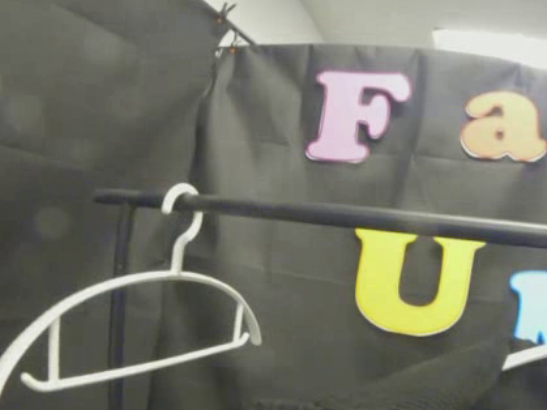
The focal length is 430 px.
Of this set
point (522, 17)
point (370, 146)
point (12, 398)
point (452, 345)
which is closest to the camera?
point (12, 398)

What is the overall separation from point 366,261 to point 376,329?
0.199m

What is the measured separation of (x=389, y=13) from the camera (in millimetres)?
2560

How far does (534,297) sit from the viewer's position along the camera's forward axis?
850mm

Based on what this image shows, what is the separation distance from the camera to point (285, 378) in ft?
3.156

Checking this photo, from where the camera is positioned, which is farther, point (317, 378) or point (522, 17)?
point (522, 17)

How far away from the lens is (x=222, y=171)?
1.201 metres

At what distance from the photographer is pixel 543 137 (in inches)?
38.18

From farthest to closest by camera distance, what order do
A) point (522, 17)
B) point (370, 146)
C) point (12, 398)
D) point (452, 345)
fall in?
point (522, 17) > point (370, 146) > point (452, 345) > point (12, 398)

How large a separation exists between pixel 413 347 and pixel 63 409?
2.870 feet

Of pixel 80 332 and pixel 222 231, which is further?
pixel 222 231

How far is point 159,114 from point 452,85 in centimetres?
85.8

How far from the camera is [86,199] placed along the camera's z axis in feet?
2.999

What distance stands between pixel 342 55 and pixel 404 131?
0.359m

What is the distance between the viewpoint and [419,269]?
3.273 feet

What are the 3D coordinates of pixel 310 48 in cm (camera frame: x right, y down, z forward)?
(11.4, -58.4, 127.9)

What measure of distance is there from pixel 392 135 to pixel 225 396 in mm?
931

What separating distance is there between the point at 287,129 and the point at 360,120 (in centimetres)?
21.7

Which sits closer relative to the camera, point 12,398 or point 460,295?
point 12,398

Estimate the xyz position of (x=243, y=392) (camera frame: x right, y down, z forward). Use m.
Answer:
(-0.082, 0.541, 0.964)

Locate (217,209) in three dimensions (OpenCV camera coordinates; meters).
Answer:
(-0.054, 0.005, 0.399)

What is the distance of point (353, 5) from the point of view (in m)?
2.517

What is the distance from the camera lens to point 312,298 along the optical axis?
1032 millimetres
